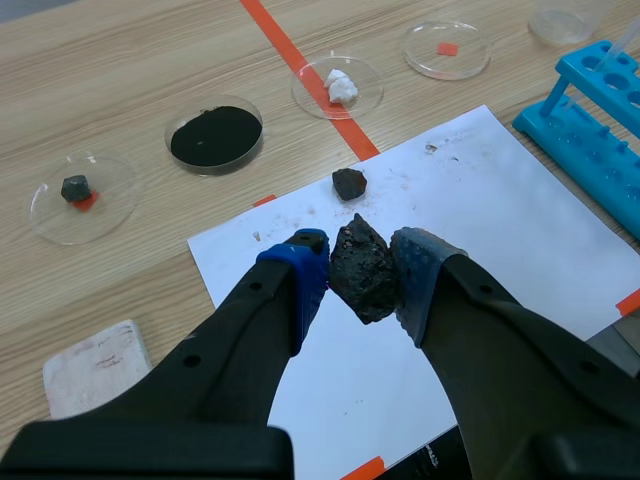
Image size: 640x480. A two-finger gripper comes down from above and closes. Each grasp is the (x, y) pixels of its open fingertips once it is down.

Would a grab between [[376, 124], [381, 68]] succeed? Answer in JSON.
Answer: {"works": false, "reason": "misses"}

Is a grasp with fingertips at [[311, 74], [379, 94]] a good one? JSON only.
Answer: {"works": true}

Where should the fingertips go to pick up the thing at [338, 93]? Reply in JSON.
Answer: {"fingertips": [[319, 67], [363, 115]]}

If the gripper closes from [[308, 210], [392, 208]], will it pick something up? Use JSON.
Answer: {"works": false, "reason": "misses"}

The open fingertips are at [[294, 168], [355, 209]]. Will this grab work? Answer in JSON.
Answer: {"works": false, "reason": "slips"}

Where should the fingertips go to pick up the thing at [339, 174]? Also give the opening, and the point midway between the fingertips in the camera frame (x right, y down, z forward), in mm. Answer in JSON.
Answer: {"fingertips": [[320, 190], [378, 184]], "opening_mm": 48, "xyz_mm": [22, -49, 325]}

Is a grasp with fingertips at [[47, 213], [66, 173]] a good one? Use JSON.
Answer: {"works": false, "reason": "misses"}

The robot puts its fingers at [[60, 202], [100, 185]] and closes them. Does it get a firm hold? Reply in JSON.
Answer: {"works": true}

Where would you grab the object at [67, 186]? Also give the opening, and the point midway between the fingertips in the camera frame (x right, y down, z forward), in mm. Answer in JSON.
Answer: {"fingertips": [[57, 210], [103, 178]], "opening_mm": 44, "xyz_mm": [-203, -44, 326]}

